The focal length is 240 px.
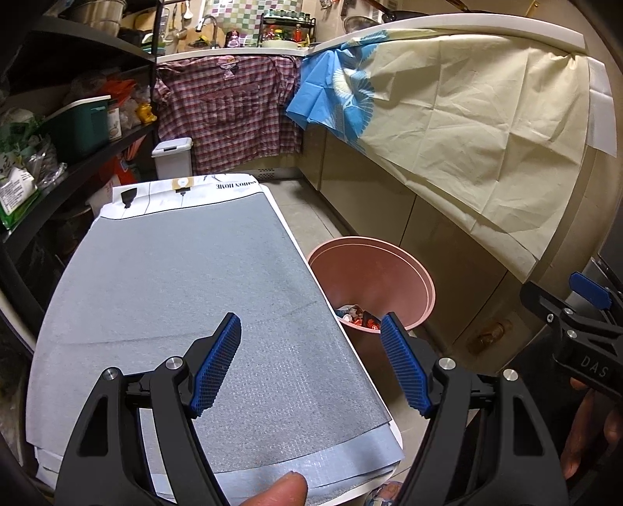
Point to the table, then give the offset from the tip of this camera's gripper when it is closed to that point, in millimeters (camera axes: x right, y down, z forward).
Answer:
(175, 296), offset (-191, 25, 164)

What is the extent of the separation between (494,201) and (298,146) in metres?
1.161

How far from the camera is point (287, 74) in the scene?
99.7cm

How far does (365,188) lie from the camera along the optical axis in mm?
767

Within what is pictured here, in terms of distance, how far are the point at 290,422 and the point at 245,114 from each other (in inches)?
52.12

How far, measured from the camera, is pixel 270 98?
1.077m

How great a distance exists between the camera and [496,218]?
294 mm

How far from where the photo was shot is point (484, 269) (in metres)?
0.384

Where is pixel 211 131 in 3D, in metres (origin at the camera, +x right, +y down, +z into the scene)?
(-0.534, -0.650, 1.076)

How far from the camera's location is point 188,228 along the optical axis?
0.428m

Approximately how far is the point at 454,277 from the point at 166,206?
686 millimetres

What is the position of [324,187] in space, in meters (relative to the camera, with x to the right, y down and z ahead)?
(0.056, -0.305, 1.077)

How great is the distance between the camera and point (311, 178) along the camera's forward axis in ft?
3.942

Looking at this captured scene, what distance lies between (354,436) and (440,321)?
1.464 ft

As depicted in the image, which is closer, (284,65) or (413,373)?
(413,373)

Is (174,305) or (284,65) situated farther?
(284,65)

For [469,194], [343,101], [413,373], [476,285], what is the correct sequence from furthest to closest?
[343,101] > [476,285] > [469,194] > [413,373]

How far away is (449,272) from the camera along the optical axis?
47.7 cm
